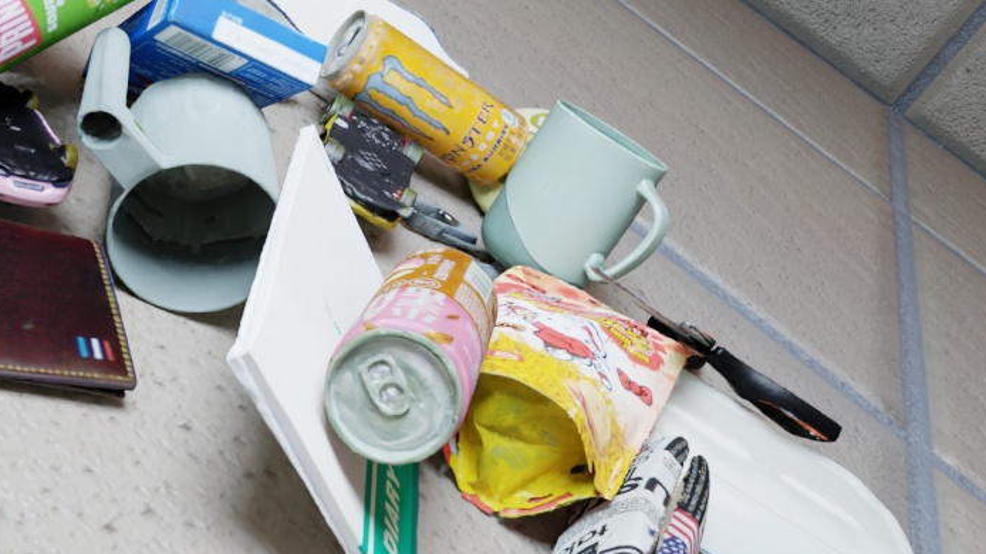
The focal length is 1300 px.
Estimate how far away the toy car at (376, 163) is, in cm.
82.9
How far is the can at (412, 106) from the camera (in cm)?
89.7
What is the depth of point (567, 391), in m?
0.67
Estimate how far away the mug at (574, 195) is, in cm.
83.6
